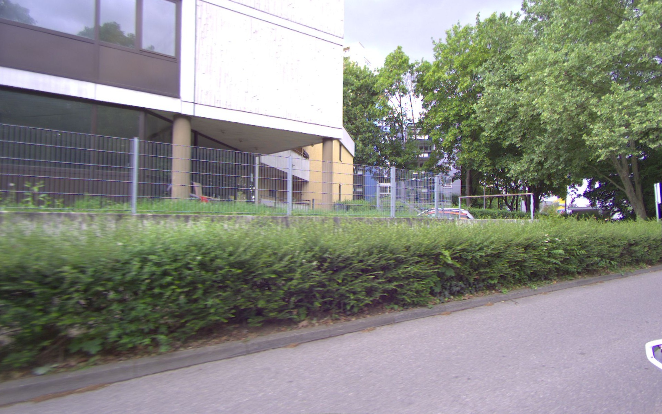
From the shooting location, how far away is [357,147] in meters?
33.2

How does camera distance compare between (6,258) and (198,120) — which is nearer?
(6,258)

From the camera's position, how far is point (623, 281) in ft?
24.2

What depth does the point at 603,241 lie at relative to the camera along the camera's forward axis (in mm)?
8127

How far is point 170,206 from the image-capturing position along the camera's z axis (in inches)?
233

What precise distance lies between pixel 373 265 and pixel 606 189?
120ft

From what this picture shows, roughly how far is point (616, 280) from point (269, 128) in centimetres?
905

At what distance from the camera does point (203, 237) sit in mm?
3562

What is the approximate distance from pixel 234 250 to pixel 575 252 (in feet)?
24.5

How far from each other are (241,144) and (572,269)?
10093mm

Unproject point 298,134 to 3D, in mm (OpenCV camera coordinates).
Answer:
(-1050, -2185, 10263)

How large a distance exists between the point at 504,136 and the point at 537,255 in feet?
74.7

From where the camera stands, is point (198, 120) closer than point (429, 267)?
No

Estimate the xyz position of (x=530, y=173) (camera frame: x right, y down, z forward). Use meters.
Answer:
(14.46, -2.55, 24.97)

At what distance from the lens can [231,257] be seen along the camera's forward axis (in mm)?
3554

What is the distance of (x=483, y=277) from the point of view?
6.00 metres

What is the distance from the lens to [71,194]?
23.6 ft

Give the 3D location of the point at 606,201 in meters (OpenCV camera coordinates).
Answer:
(24.50, -0.70, 30.46)

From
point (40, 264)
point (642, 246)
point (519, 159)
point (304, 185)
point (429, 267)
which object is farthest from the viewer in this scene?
point (519, 159)

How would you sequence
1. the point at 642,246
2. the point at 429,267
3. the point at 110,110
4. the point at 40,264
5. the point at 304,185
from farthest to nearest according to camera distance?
the point at 304,185 > the point at 642,246 > the point at 110,110 > the point at 429,267 > the point at 40,264

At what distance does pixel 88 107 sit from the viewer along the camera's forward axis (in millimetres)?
7636

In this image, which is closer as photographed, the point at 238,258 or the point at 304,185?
the point at 238,258

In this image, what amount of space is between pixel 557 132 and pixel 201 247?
82.9 feet
